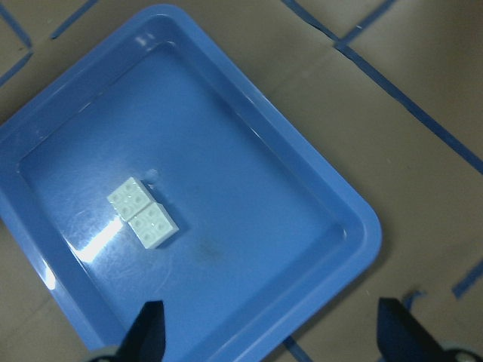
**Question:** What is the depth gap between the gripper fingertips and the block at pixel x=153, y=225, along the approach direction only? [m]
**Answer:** roughly 0.169 m

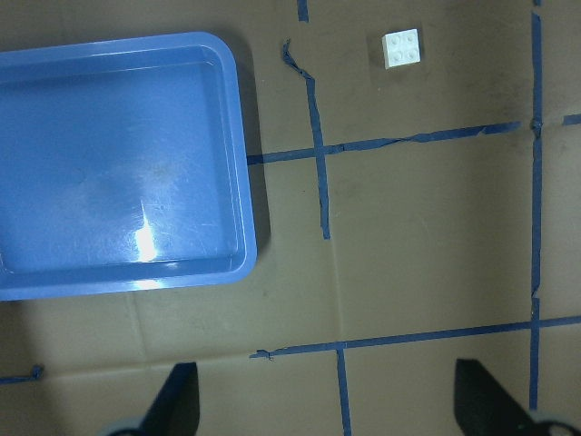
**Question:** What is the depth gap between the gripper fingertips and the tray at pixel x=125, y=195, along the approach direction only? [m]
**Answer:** roughly 0.328 m

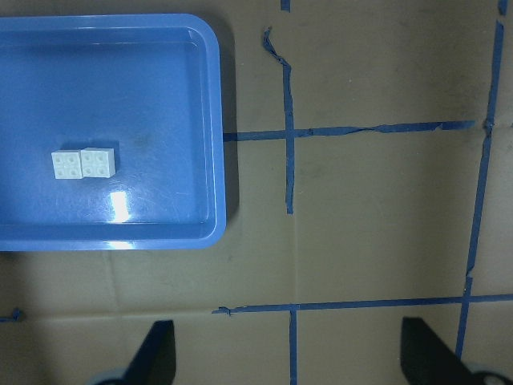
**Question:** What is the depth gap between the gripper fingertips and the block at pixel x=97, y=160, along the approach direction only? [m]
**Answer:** roughly 0.285 m

